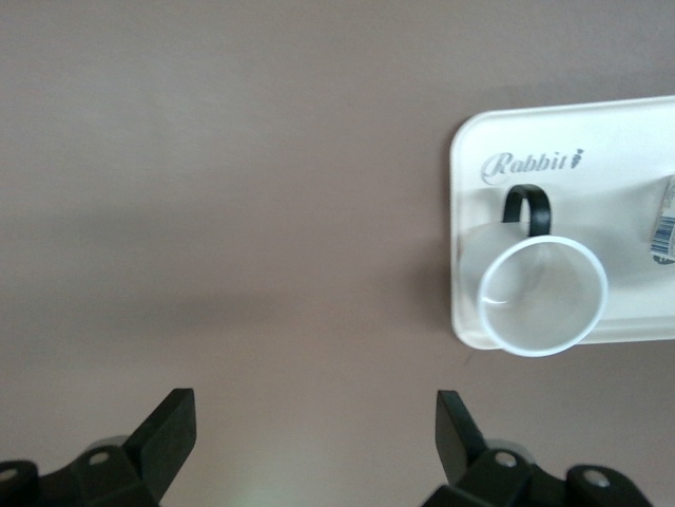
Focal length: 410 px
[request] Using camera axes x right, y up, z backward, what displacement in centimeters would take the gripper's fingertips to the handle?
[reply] (15.4, 9.8, -12.9)
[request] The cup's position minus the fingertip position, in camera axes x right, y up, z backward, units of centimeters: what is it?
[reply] (19.3, 3.6, -21.7)
